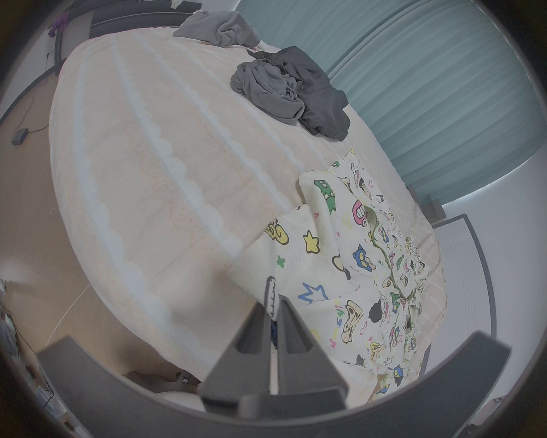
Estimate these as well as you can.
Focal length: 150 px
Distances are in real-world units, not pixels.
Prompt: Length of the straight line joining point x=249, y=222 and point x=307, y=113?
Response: 259 millimeters

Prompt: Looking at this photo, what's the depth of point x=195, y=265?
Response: 102 millimeters

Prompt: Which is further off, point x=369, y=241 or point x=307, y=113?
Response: point x=307, y=113

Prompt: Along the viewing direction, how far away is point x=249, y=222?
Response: 137 millimeters

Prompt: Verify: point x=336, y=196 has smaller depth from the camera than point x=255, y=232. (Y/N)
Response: N

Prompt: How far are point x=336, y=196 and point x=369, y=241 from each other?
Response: 100 millimeters

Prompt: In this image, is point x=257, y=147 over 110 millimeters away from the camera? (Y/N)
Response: Y

